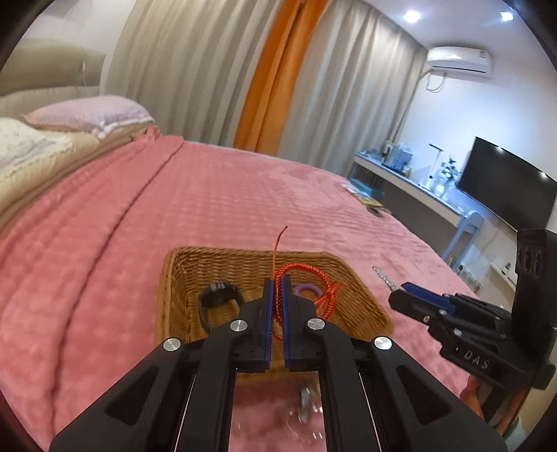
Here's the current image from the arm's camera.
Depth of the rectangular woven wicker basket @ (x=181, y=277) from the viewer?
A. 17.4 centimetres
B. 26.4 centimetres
B. 26.4 centimetres

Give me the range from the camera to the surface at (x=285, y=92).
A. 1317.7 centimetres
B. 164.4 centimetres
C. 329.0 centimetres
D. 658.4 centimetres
B. 164.4 centimetres

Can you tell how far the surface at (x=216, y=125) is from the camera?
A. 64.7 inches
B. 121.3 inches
A. 64.7 inches

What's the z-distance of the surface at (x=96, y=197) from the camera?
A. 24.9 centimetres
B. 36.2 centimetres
B. 36.2 centimetres

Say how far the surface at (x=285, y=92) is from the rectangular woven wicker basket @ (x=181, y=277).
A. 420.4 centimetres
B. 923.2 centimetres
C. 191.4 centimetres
C. 191.4 centimetres

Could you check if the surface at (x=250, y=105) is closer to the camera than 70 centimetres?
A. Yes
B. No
B. No

